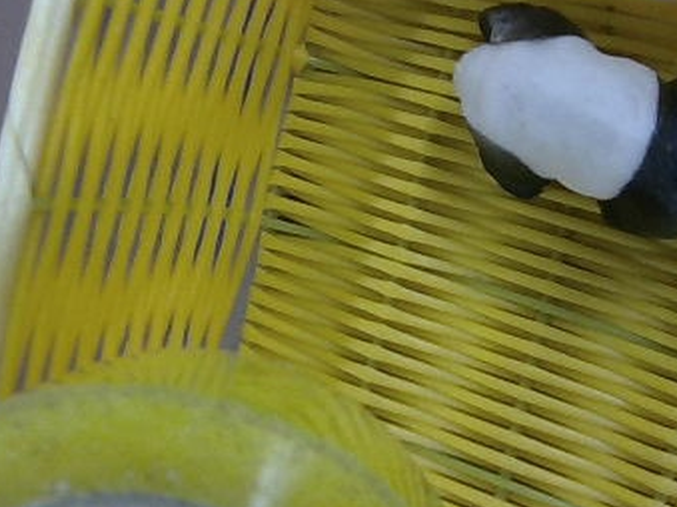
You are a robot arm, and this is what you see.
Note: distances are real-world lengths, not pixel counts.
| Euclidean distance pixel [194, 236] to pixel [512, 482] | 102 millimetres |
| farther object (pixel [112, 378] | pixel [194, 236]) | Pixel [194, 236] |
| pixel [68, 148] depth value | 201 millimetres |
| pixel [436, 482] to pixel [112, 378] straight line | 146 millimetres |
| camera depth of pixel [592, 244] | 229 millimetres |
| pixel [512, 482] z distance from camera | 237 millimetres |
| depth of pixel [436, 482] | 240 millimetres |
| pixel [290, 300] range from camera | 250 millimetres |
